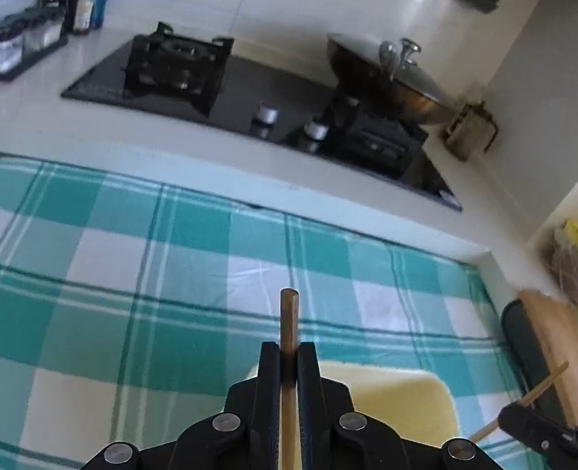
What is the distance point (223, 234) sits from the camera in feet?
1.395

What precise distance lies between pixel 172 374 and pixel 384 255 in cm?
36.0

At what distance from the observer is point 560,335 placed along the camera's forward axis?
45.3cm

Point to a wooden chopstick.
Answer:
[288,320]

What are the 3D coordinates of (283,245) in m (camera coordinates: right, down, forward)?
(-0.007, 0.013, 0.452)

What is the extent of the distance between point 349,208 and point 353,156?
143 millimetres

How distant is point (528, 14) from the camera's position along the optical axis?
0.745 meters

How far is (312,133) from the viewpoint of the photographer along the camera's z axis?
568 mm

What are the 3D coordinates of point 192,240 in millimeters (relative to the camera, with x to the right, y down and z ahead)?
(-113, 6, 400)

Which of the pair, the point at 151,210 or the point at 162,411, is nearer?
the point at 162,411

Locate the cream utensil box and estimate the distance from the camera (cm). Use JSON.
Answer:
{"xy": [418, 402], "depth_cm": 22.9}

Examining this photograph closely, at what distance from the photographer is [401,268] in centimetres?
52.2

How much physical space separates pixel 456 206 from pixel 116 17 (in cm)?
94.3

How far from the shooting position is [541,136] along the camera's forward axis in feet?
2.350

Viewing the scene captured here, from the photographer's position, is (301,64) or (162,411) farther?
(301,64)

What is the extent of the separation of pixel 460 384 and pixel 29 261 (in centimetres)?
54.4

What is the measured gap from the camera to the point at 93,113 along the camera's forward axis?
41.7cm

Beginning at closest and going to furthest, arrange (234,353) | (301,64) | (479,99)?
(234,353) < (301,64) < (479,99)

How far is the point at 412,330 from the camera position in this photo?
0.439 metres
